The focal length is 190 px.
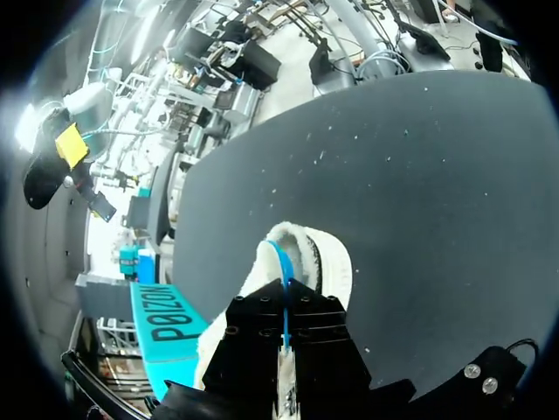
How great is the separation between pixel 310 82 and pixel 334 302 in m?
1.73

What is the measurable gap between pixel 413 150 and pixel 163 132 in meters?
3.94

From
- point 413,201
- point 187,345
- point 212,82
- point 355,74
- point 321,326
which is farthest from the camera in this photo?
point 212,82

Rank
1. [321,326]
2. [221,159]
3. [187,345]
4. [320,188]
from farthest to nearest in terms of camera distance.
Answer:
1. [221,159]
2. [187,345]
3. [320,188]
4. [321,326]

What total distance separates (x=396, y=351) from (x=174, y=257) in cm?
63.0

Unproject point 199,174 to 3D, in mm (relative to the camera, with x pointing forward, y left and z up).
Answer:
(469, 237, 112)

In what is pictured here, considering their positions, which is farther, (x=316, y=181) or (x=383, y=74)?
(x=383, y=74)

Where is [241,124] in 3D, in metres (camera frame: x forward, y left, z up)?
(1.775, 0.460, 0.963)

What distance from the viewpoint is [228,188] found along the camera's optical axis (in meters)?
0.33

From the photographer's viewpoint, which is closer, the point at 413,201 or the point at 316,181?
the point at 413,201

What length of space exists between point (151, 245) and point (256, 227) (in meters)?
1.40

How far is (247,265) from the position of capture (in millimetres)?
248

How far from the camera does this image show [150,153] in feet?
11.27

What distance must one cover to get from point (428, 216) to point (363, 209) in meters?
0.06

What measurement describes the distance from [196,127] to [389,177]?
10.825 feet

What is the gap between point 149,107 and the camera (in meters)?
1.17

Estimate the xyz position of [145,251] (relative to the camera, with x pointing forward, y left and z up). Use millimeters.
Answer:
(1193, 1153, -304)

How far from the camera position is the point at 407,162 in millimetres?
130

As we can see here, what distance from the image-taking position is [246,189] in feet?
0.93

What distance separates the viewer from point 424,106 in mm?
118

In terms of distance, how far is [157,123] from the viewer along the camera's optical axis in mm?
2673

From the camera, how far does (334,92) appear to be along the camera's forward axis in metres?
0.20

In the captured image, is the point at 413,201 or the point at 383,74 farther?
the point at 383,74
